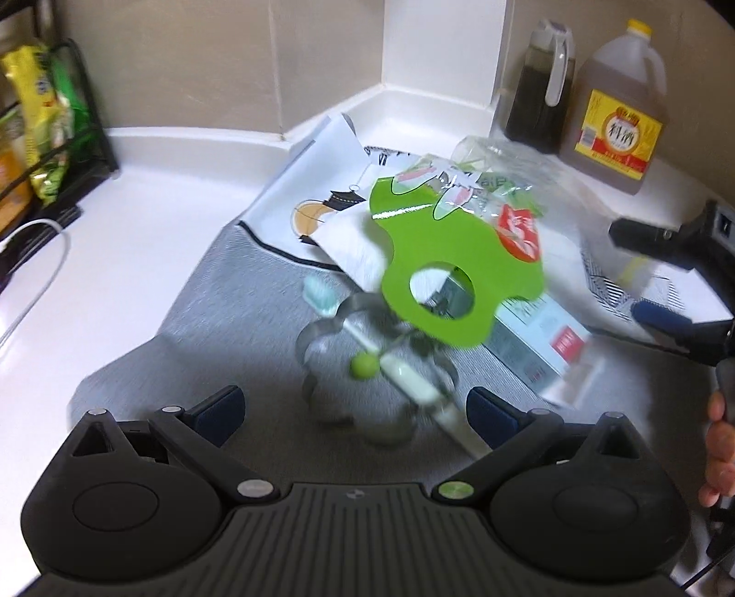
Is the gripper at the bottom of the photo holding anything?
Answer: No, its fingers are open and it doesn't seem to be holding anything.
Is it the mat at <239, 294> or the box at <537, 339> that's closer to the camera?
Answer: The box is in front.
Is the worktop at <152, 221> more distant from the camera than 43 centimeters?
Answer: Nope
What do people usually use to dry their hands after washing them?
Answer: A towel
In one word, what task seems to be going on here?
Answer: Tidying
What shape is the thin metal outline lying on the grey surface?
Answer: Like a flower
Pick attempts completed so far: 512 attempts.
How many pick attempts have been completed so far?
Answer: 512 attempts have been completed so far.
